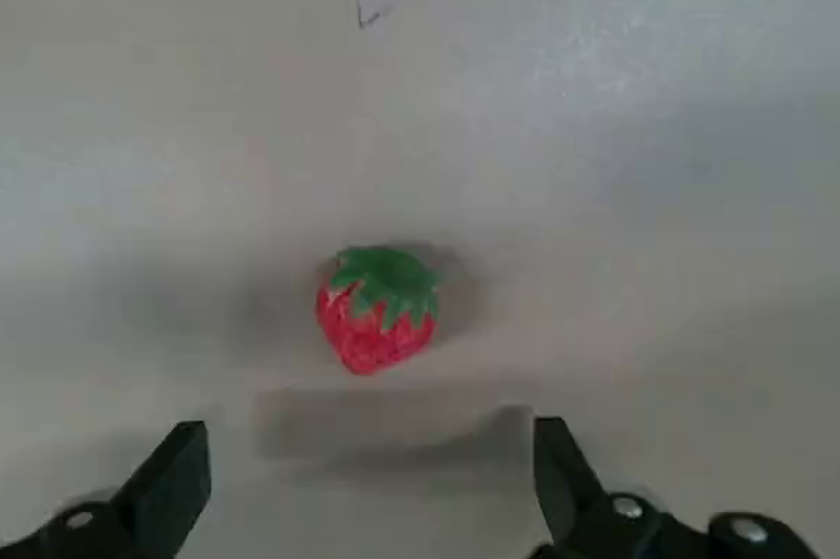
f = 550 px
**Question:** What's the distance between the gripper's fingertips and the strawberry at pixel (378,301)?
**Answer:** Approximately 4.3 cm.

